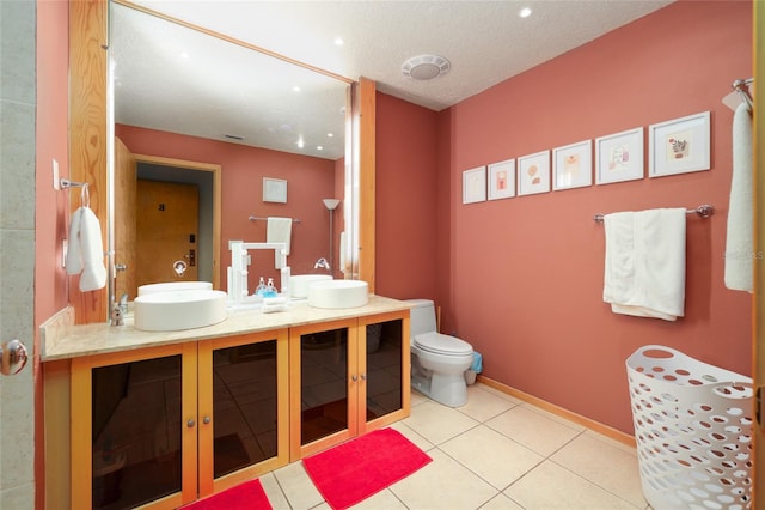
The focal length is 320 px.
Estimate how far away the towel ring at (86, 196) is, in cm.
149.2
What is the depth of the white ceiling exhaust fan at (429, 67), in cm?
229.5
